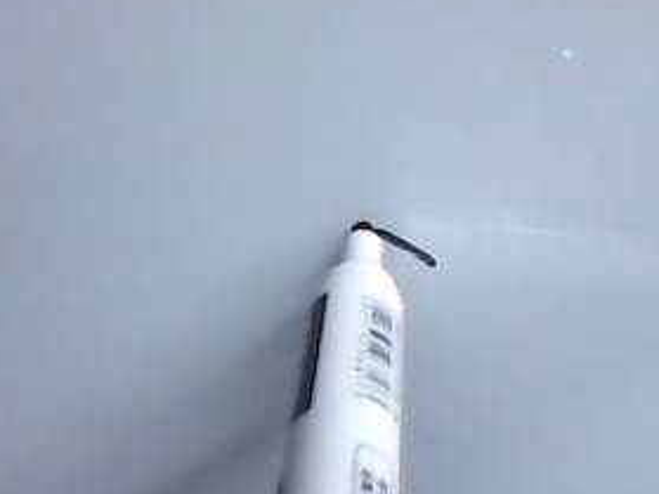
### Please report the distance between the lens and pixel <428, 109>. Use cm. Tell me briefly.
The camera is separated from pixel <428, 109> by 19.2 cm.

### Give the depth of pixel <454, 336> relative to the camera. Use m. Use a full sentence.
Relative to the camera, pixel <454, 336> sits at a depth of 0.198 m.

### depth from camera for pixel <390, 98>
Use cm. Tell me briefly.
The camera is separated from pixel <390, 98> by 19.3 cm.

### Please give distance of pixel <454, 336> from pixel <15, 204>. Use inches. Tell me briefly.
Straight-line distance, pixel <454, 336> to pixel <15, 204>: 3.5 in.

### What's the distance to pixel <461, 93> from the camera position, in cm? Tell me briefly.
The z-distance from the camera to pixel <461, 93> is 19.0 cm.

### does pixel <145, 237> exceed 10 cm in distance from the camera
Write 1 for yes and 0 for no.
1

